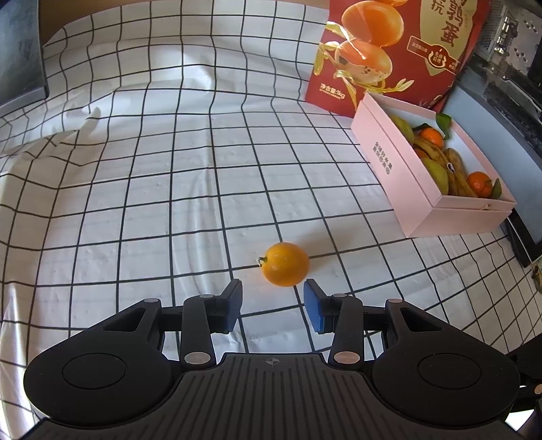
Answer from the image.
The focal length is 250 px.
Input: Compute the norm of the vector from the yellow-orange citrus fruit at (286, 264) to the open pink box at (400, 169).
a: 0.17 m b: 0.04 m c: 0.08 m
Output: a
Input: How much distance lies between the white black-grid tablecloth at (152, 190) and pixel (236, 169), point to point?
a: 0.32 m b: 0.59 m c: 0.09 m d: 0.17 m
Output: c
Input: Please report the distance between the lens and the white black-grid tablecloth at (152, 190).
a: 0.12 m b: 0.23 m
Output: b
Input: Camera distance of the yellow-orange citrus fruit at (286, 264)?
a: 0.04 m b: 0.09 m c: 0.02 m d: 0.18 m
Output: d
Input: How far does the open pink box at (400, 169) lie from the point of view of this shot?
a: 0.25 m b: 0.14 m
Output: a
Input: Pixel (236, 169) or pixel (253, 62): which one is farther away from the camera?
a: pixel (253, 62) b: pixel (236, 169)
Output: a
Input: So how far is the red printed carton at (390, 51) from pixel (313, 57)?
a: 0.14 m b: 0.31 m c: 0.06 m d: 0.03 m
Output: a
